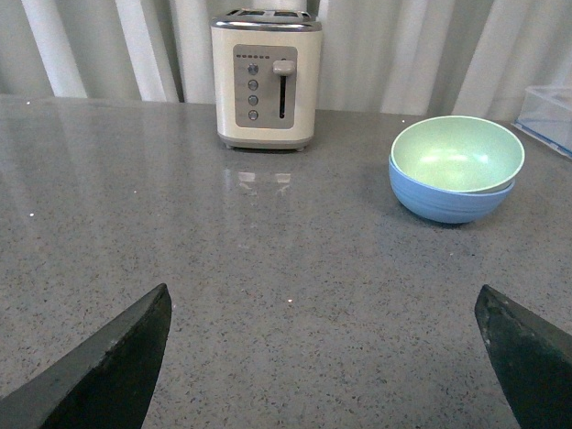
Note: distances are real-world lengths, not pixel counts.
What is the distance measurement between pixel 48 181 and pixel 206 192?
208 millimetres

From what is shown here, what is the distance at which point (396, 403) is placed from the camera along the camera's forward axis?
0.737 ft

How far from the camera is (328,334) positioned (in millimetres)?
270

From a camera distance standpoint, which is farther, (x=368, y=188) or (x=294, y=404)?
(x=368, y=188)

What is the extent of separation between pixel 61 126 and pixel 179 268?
491 millimetres

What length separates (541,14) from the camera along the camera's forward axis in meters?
0.675

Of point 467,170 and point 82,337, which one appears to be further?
point 467,170

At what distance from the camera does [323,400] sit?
225 mm

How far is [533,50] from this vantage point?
710 millimetres

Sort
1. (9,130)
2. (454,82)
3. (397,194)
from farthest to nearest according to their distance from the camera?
(454,82) → (9,130) → (397,194)

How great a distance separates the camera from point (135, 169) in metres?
0.508

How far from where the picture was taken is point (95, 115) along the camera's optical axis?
2.325ft

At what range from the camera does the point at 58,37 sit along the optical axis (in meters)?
0.719

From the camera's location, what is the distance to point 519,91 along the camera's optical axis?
0.754 metres

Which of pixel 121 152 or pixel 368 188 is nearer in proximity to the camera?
pixel 368 188

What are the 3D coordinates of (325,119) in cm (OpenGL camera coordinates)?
(8.0, 19.0, -73.8)

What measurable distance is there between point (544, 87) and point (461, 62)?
163 millimetres

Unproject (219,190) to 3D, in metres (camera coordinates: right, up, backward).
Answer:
(-0.083, 0.030, -0.461)

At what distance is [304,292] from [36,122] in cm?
64.2

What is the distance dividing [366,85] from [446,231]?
47.1cm

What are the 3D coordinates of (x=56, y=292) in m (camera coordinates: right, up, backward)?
(-0.189, -0.065, -0.297)

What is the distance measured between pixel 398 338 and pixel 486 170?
0.855 feet

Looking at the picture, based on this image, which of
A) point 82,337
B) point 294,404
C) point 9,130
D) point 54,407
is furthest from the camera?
point 9,130
